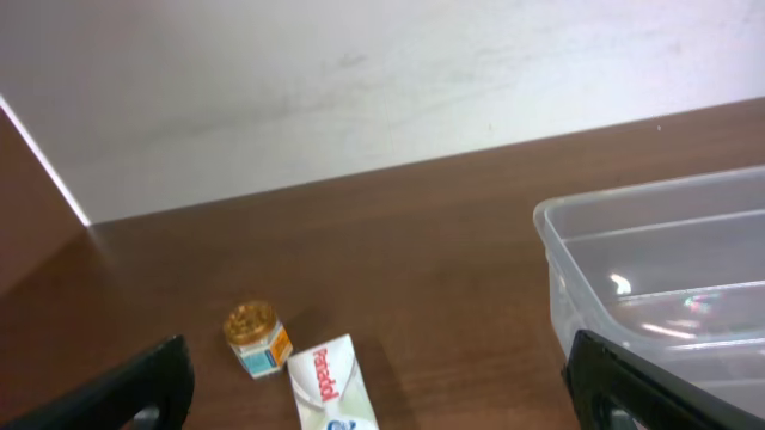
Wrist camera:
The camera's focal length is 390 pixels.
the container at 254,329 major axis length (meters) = 0.060
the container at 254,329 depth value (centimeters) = 29.1
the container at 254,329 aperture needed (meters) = 0.039
